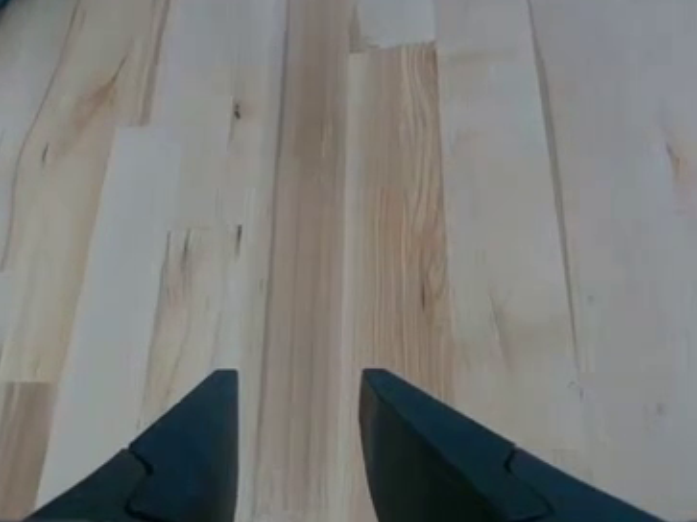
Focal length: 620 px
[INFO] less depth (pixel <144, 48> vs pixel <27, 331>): Pixel <27, 331>
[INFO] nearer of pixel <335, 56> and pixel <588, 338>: Pixel <588, 338>
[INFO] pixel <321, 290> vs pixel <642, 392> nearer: Pixel <642, 392>
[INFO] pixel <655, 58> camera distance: 0.303 m
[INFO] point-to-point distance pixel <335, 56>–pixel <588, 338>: 0.191 m
